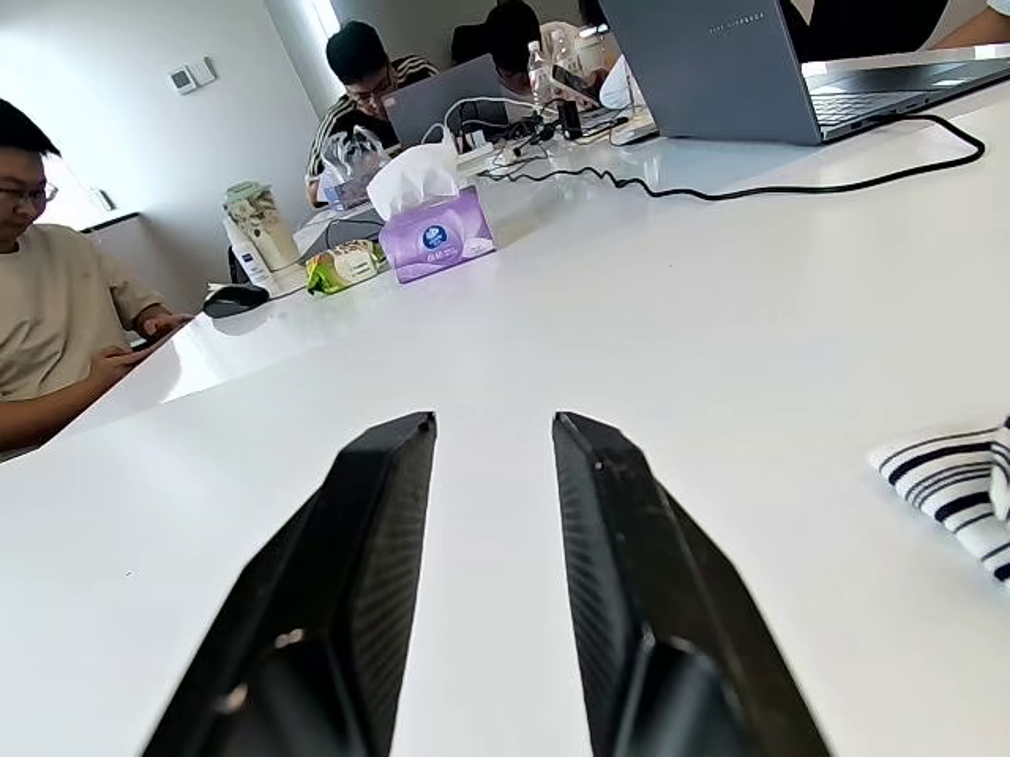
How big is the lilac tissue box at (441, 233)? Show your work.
Real span ≈ 13.1 cm
Opposite edges: (385, 255), (484, 218)
Span in the image = sqrt((484 - 385)^2 + (255 - 218)^2) = 106 px
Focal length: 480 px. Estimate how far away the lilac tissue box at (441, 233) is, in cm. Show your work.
Depth = focal length * real span / span in the image = 480 * 13.1 / 106 = 59.3 cm
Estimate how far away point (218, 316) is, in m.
0.837
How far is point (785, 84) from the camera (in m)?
0.453
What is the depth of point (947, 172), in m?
0.360
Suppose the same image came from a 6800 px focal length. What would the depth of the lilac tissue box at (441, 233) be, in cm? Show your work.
Depth = focal length * real span / span in the image = 6800 * 13.1 / 106 = 840.4 cm
